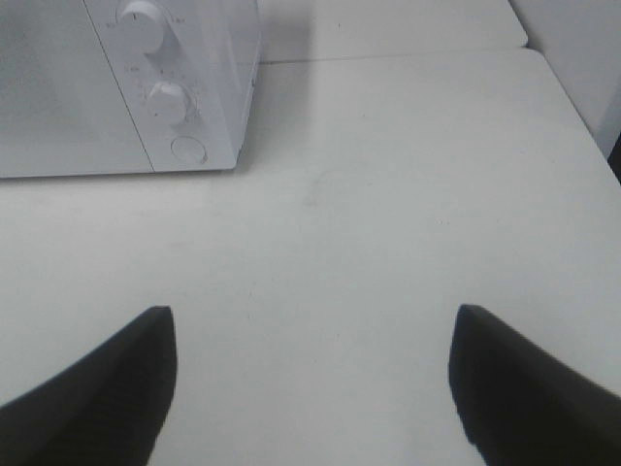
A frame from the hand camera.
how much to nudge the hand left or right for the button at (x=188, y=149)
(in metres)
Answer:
0.121 m to the left
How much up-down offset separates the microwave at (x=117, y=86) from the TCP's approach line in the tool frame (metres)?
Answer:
0.021 m up
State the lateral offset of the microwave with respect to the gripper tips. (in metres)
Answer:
0.175 m to the left
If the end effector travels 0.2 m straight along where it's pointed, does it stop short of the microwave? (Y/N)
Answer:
Y
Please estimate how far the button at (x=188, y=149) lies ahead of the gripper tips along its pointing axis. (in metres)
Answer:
0.405 m
